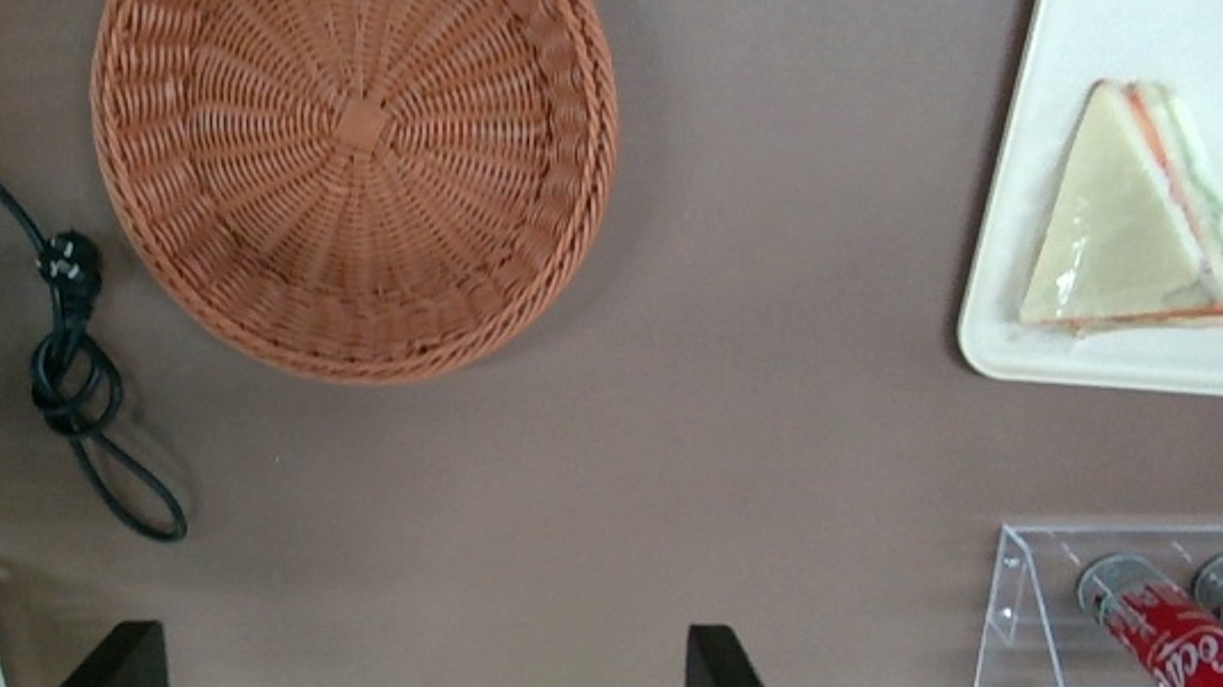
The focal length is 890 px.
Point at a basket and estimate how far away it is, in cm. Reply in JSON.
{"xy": [352, 81], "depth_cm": 51.2}
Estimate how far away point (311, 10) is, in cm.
50.3
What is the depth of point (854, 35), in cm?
50.3
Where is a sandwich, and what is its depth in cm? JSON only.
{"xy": [1135, 245], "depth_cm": 46.9}
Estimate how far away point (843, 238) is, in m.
0.54
